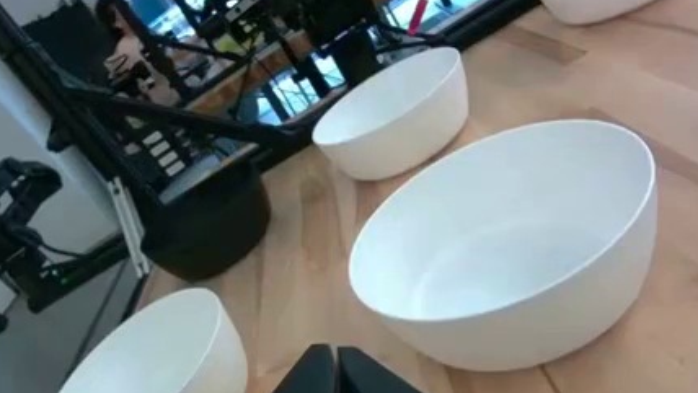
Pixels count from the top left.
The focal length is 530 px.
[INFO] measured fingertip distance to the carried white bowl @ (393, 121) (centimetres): 37.9
